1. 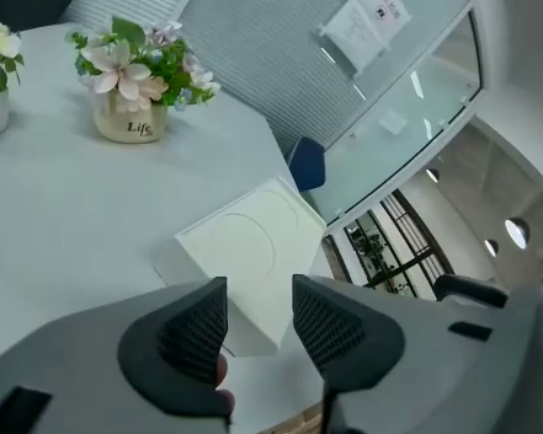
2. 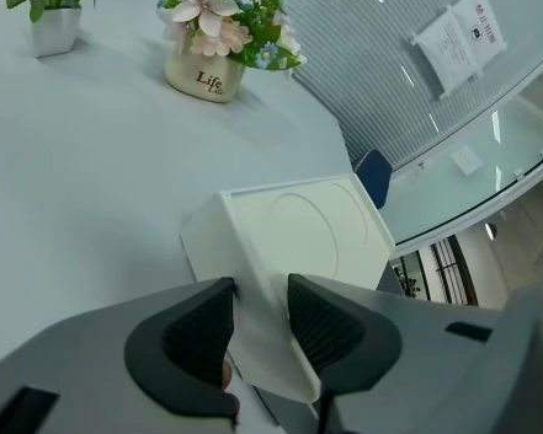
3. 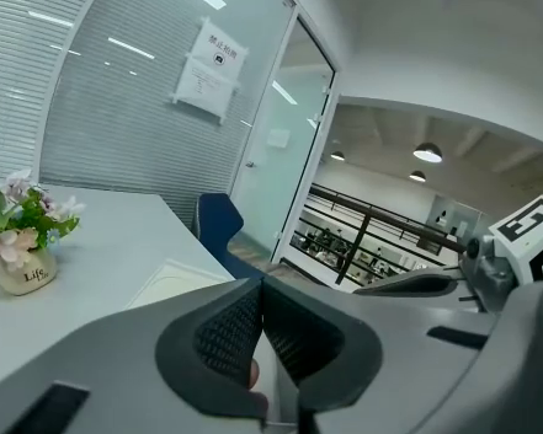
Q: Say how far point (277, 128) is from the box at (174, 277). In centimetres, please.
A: About 212.4 centimeters
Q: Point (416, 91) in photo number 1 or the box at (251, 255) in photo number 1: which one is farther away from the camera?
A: Point (416, 91) in photo number 1
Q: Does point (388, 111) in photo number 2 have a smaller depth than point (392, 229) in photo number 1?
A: Yep
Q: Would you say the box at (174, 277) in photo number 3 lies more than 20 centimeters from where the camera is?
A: Yep
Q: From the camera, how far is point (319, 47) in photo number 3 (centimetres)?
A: About 135.2 centimeters
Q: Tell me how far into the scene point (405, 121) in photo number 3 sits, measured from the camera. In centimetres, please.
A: About 267.0 centimeters
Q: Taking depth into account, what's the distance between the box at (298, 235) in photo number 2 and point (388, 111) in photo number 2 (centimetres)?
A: About 96.0 centimeters
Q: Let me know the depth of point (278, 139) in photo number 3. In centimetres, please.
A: About 207.1 centimeters
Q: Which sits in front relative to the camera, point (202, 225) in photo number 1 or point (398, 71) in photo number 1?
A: Point (202, 225) in photo number 1
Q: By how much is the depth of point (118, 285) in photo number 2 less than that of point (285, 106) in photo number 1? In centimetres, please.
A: 75.9 centimeters
